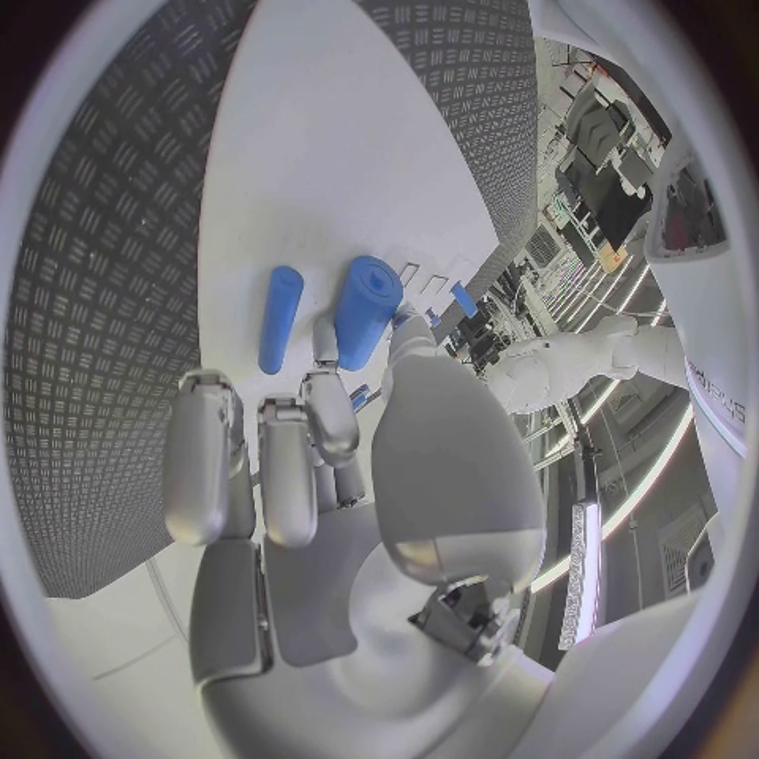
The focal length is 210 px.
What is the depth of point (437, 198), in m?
0.117
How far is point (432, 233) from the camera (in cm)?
14.6
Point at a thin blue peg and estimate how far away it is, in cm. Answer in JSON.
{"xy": [280, 317], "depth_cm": 8.5}
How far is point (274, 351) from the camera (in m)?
0.100
